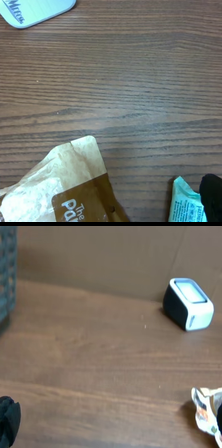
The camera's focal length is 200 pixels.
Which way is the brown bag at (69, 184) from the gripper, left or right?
Left
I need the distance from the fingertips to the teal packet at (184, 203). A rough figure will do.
~12 cm
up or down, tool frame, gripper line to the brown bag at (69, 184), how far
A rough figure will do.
8 cm down
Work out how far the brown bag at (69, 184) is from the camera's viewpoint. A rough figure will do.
~19 cm
